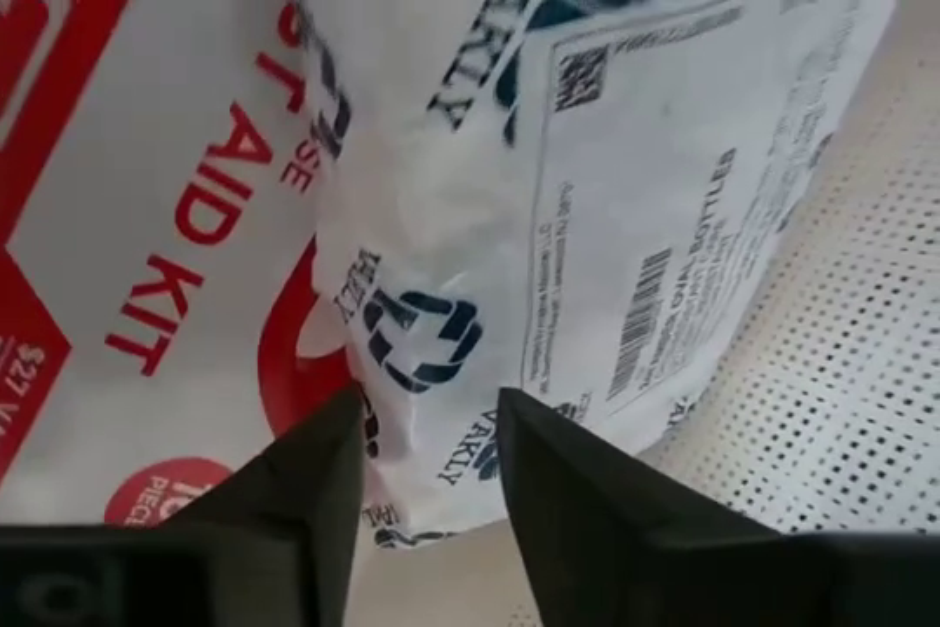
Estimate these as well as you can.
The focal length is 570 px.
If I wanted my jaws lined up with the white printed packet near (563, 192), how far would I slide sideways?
1.9cm to the right
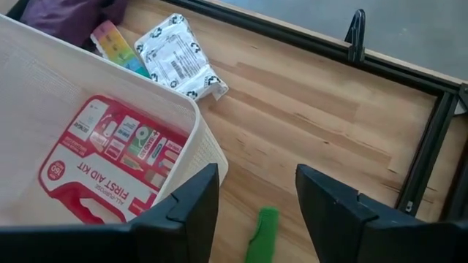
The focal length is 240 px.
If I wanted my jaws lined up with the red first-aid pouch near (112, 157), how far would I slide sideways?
18.4cm to the left
